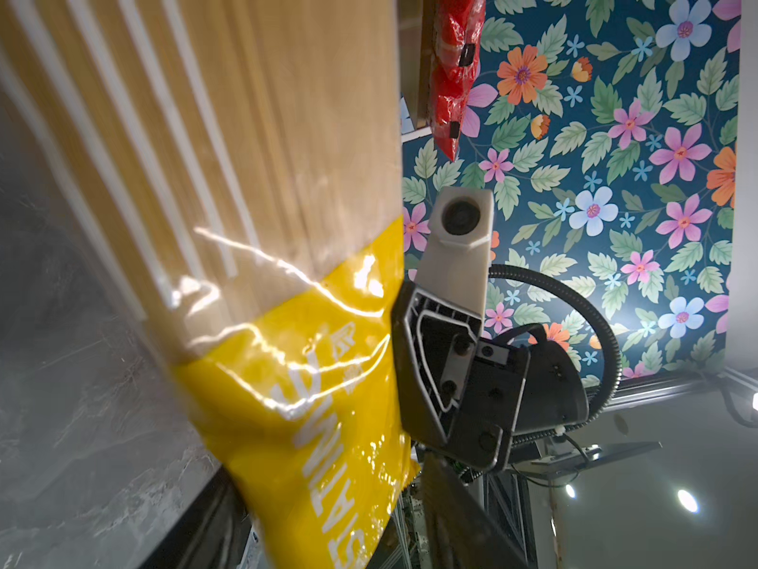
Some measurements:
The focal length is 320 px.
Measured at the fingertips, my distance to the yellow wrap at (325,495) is 0.6 cm.
